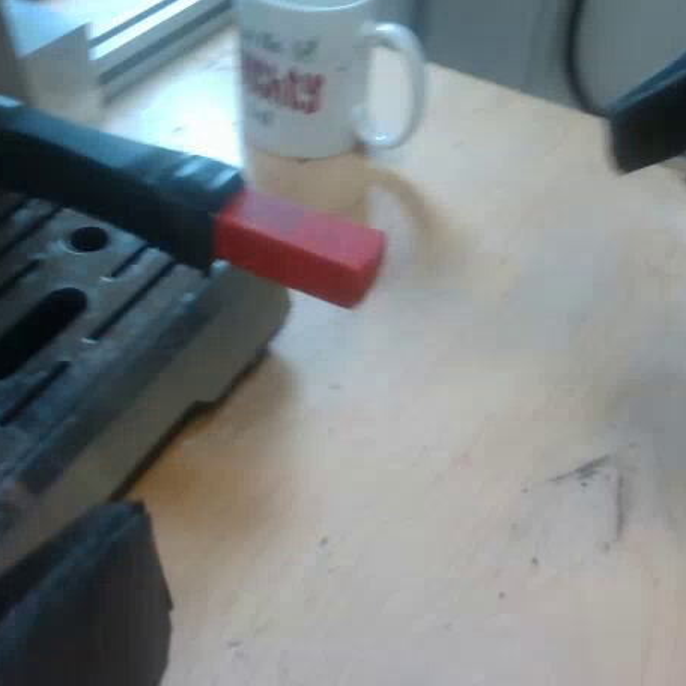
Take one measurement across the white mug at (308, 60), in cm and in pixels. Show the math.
Actual size ~ 10.5 cm
Endpoints: (241, 60), (423, 60)
Apparent size = 423 - 241 = 182 px
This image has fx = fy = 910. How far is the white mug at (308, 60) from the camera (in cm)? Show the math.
Distance = focal length * actual size / apparent size = 910 * 10.5 / 182 = 52.5 cm
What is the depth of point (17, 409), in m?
0.324
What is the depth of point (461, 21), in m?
1.227
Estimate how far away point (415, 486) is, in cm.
38.9
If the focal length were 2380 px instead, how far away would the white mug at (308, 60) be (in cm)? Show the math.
Distance = focal length * actual size / apparent size = 2380 * 10.5 / 182 = 137.3 cm
